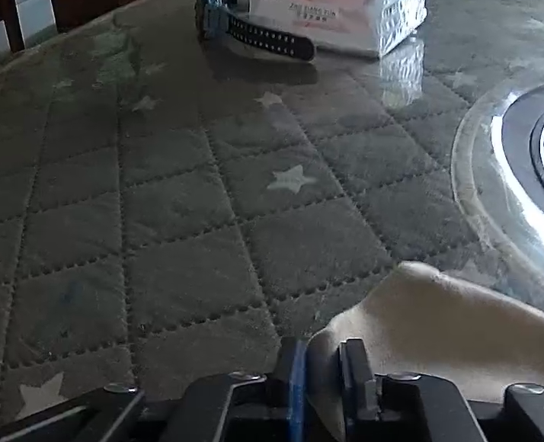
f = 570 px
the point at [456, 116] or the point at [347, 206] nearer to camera That's the point at [347, 206].
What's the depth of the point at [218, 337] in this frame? Depth: 199 mm.
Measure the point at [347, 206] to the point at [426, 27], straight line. It comes to 272 mm.
